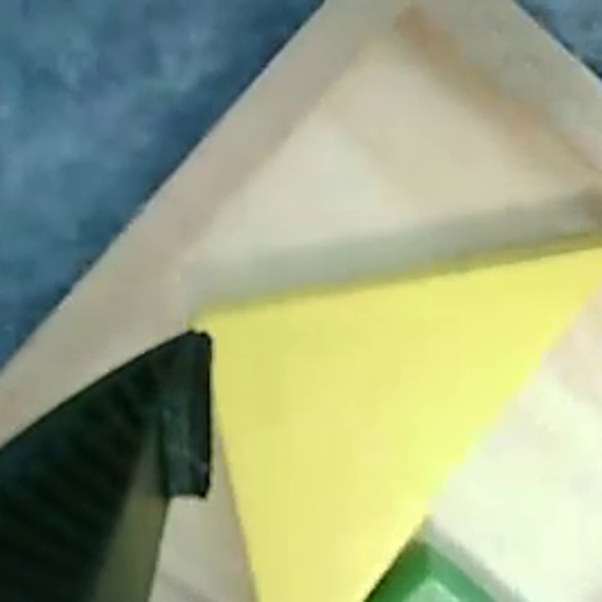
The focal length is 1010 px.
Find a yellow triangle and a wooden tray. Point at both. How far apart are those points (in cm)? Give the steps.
Yellow triangle: at (359, 388), depth: about 16.3 cm
Wooden tray: at (420, 129), depth: about 16.3 cm
Offset across the image: about 4.3 cm
Depth offset = 16.3 - 16.3 = 0.0 cm
Straight-line distance = sqrt(offset across the image^2 + depth offset^2) = sqrt(4.3^2 + 0.0^2) = 4.3 cm
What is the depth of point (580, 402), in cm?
16.9
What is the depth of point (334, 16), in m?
0.155
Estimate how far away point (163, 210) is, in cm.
16.0
